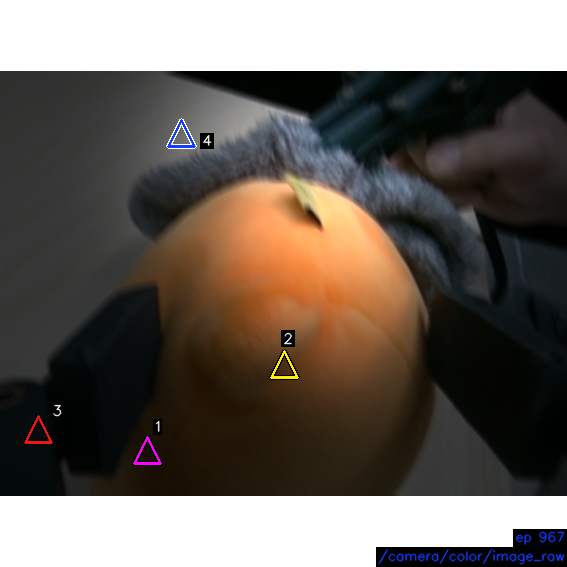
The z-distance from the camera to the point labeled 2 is eight centimetres.
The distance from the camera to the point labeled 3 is five centimetres.
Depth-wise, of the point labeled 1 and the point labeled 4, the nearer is the point labeled 1.
